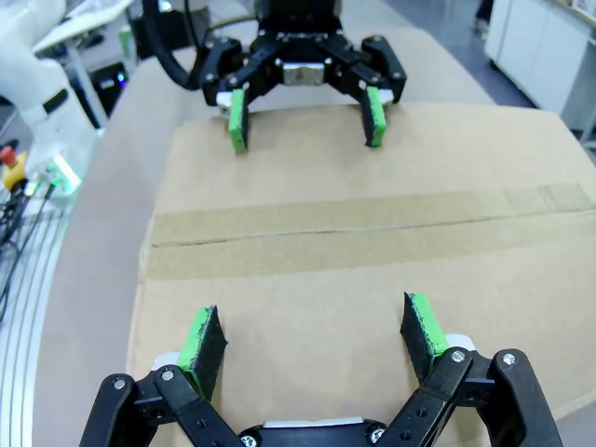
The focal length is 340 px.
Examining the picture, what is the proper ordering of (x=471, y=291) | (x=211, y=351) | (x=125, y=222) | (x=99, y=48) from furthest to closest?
(x=99, y=48) → (x=125, y=222) → (x=471, y=291) → (x=211, y=351)

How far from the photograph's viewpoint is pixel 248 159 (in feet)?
0.676

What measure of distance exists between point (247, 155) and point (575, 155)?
252mm

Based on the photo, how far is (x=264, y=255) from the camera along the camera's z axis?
0.166 meters

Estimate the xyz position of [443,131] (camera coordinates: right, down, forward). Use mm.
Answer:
(101, -69, 214)

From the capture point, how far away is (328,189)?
18.8 centimetres

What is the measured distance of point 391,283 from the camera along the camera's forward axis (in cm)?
15.3

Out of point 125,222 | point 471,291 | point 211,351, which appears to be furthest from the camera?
point 125,222

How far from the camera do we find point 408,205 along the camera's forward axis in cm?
17.9

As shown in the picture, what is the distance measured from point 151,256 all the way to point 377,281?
0.116m

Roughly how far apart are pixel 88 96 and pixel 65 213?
4.244 ft

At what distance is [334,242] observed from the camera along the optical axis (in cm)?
16.8

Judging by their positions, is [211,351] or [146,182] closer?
[211,351]

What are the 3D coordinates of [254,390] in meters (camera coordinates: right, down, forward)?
(-0.018, 0.065, 0.127)

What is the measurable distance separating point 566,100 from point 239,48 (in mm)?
2206

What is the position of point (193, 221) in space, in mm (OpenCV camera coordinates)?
(-58, -5, 181)

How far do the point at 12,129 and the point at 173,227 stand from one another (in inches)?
130.12

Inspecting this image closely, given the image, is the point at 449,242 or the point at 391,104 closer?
the point at 449,242

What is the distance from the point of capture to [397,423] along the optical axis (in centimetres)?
7.2

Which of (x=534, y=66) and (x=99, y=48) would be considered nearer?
(x=534, y=66)

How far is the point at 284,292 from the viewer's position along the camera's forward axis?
15.3 centimetres

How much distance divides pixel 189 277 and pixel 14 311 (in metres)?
0.529

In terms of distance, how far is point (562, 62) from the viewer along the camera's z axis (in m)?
1.417
